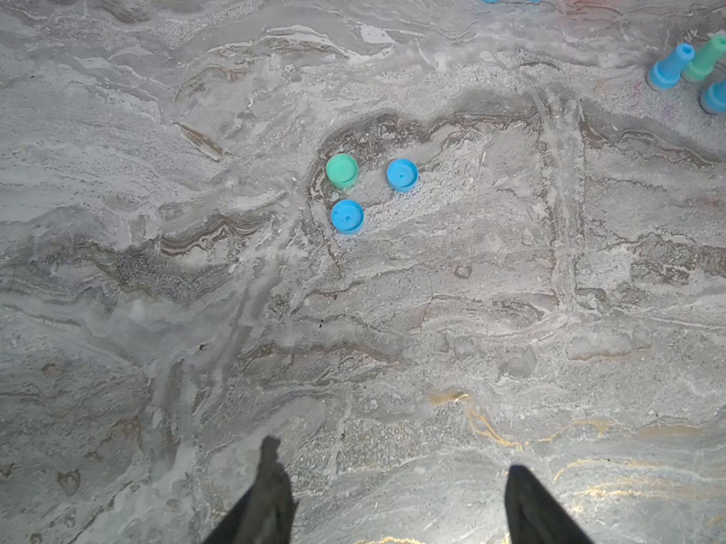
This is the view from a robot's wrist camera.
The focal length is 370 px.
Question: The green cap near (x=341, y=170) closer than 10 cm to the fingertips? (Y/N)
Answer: N

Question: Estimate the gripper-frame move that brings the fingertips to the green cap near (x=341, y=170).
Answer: 4.7 cm left, 2.5 cm up and 25.0 cm forward

